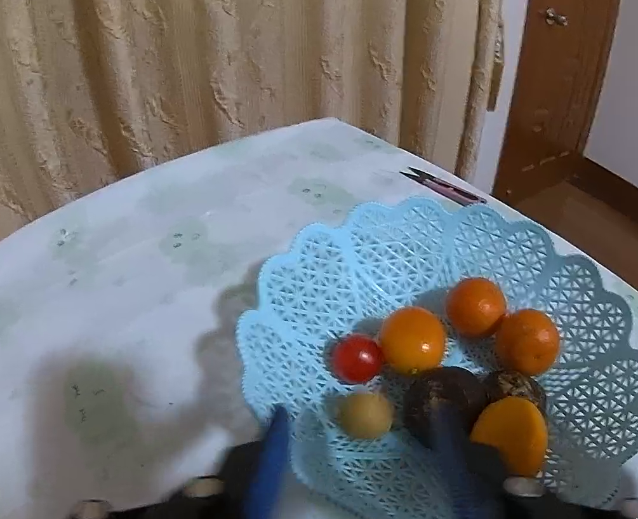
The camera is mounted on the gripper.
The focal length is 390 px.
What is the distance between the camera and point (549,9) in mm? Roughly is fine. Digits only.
1087
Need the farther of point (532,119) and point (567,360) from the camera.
point (532,119)
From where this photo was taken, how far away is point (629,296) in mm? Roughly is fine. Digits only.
253
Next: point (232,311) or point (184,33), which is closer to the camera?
point (232,311)
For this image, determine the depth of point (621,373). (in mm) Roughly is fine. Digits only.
155
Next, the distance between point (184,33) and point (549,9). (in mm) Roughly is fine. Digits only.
1354
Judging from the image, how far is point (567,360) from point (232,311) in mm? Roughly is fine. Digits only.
220
